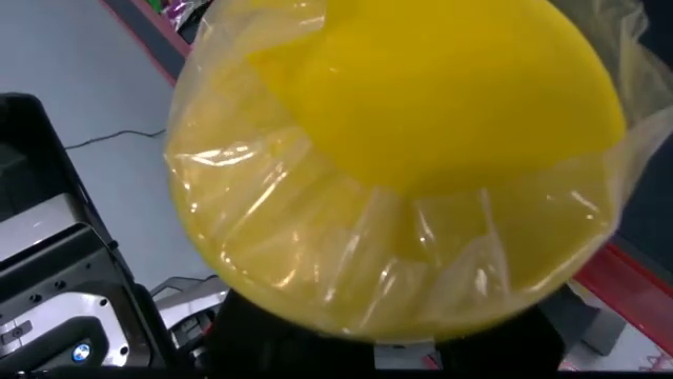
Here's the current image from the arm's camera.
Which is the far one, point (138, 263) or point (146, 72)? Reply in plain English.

Point (146, 72) lies farther out.

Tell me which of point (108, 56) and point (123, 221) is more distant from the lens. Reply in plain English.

The farther one is point (108, 56).

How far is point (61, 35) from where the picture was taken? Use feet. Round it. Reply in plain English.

Roughly 5 feet from the viewpoint.

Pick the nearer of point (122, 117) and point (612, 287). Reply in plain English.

Pretty sure it's point (612, 287).

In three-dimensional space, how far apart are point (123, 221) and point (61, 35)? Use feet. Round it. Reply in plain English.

Roughly 3 feet in a straight line.

